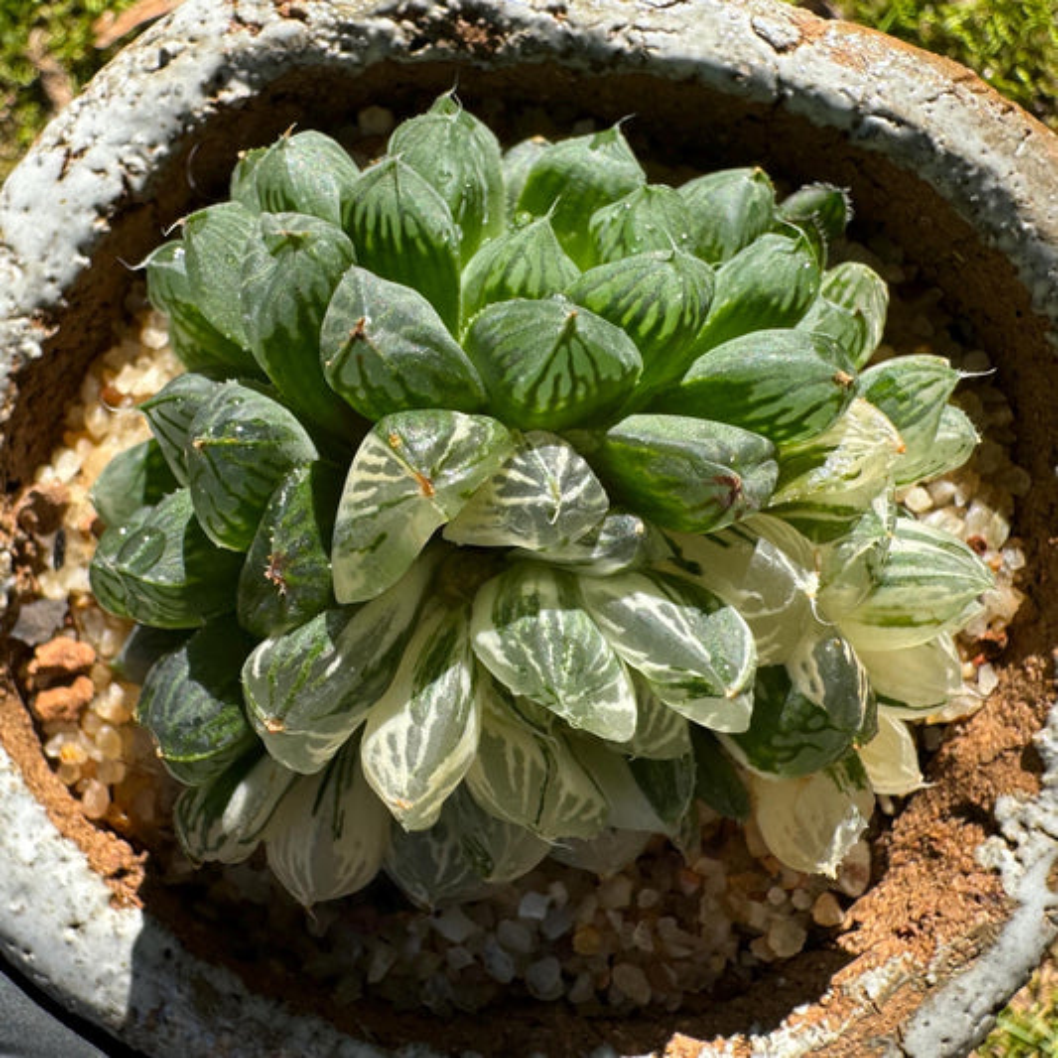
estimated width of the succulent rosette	3.4 in
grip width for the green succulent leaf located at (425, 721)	0.4 in
